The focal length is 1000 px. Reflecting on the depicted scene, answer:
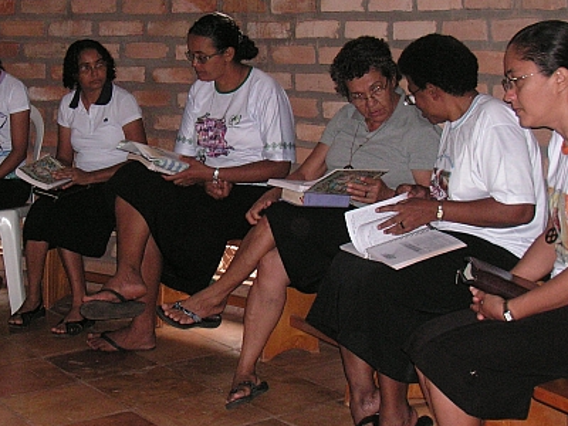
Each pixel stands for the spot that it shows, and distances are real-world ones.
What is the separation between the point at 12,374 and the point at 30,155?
5.20 ft

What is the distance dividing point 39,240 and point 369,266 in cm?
194

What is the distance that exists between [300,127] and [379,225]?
1505mm

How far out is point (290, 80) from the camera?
4.48 m

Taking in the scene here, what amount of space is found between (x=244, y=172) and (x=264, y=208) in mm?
316

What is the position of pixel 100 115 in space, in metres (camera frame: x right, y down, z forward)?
(-0.83, -0.44, 4.47)

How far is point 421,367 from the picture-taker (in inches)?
102

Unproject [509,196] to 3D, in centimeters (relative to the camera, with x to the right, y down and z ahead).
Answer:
(64, -5, 291)

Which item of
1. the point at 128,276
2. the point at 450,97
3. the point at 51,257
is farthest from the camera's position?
the point at 51,257

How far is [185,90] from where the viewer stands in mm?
4879

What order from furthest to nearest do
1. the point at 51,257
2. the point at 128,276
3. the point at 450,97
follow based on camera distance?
1. the point at 51,257
2. the point at 128,276
3. the point at 450,97

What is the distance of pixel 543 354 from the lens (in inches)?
96.8

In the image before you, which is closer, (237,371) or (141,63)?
(237,371)

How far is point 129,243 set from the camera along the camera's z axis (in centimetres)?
390

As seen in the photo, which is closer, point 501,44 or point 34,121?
point 501,44

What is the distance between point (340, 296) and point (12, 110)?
2291mm

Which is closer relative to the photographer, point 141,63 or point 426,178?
point 426,178

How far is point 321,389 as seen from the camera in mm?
3714

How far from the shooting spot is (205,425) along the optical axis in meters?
3.35

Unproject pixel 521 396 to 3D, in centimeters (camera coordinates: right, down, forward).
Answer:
(58, 45, 252)

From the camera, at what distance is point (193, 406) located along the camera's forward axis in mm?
3516

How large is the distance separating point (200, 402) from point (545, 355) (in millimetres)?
1473

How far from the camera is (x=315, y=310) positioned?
316cm
